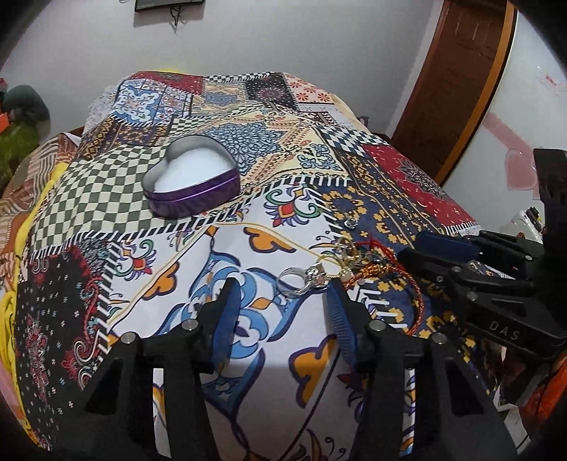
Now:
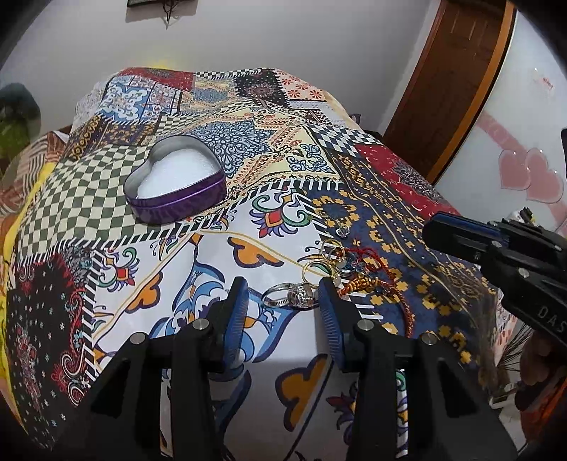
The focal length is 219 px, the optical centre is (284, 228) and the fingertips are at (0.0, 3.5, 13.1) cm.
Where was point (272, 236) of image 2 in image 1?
[285, 226]
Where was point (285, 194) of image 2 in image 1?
[296, 189]
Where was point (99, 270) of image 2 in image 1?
[116, 260]
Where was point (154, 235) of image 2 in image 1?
[171, 228]
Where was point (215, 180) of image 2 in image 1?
[229, 177]
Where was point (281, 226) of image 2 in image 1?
[293, 217]
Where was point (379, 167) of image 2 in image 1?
[385, 166]
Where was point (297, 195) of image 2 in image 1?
[308, 189]
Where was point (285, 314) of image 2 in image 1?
[298, 297]
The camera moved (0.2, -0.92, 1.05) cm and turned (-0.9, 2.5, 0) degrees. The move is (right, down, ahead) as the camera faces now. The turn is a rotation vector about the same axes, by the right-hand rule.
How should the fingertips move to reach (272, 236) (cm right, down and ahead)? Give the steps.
Same point in image 1: (285, 226)
Lens distortion: small
With the camera's turn undone = (285, 226) rotated by (0.9, -2.5, 0) degrees = (275, 223)
Disparity in y = 223 - 236 = -13 px
Pixels from centre = 223 - 228 = -5 px
Depth = (focal length * move down - pixels from centre * move ahead) / disparity = (219 * (-0.92) - (-5) * 1.05) / (-13) = (-201.48 - (-5.25)) / (-13) = -196.23 / (-13) = 15.1 cm
Right of the camera = (x - centre x) * depth / focal length = (272 - 284) * 15.1 / 219 = -0.8 cm
Down from the camera = (y - centre y) * depth / focal length = (236 - 228) * 15.1 / 219 = 0.6 cm
Offset = (right, down, depth) - fingertips = (-0.8, 0.6, 15.1) - (0.0, 3.5, 13.1) = (-0.8, -2.9, 2.0) cm
Between the fingers? no
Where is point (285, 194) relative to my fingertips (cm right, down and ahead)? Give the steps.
Same point in image 1: (296, 189)
Lens distortion: small
With the camera's turn undone = (296, 189) rotated by (0.9, -2.5, 0) degrees = (286, 185)
Disparity in y = 185 - 194 = -9 px, too small to triangulate
Depth: about 18.0 cm
Right of the camera = (x - centre x) * depth / focal length = (285 - 284) * 18.0 / 219 = 0.1 cm
Down from the camera = (y - centre y) * depth / focal length = (194 - 228) * 18.0 / 219 = -2.8 cm
Offset = (right, down, depth) - fingertips = (0.1, -2.8, 18.0) - (0.0, 3.5, 13.1) = (0.1, -6.3, 4.9) cm
Between the fingers? no
